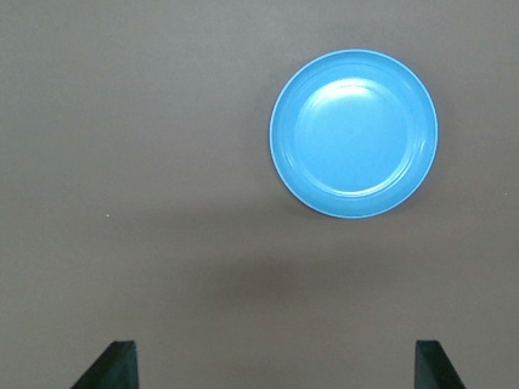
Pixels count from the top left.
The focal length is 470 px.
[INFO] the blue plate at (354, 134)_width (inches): 8
